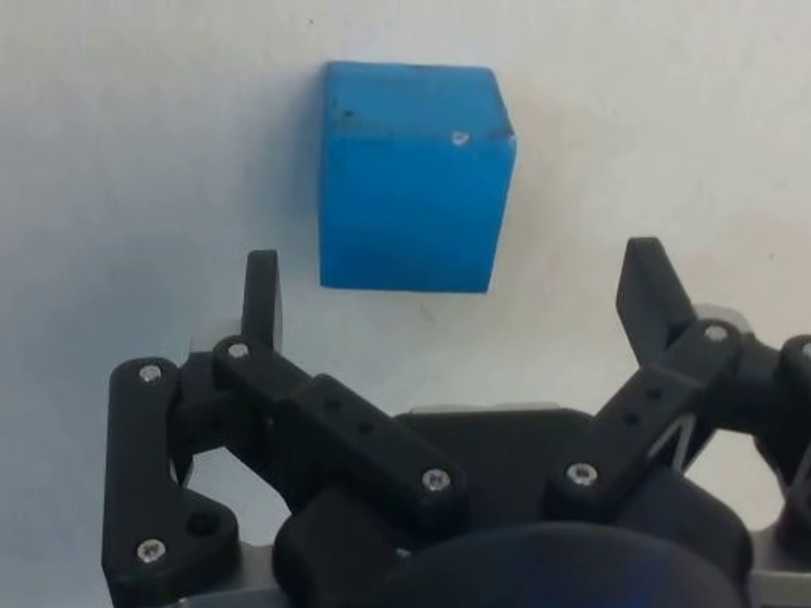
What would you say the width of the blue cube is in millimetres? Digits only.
52

